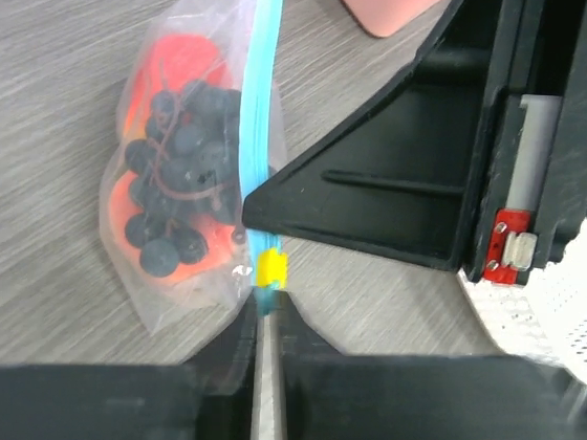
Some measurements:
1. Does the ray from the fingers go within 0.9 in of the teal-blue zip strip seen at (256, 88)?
No.
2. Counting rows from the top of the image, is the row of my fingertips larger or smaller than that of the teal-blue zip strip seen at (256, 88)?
The row number is larger for the fingertips.
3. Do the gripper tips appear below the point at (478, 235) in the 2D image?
Yes.
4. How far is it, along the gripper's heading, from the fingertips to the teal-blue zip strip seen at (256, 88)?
The teal-blue zip strip seen at (256, 88): 7.7 cm.
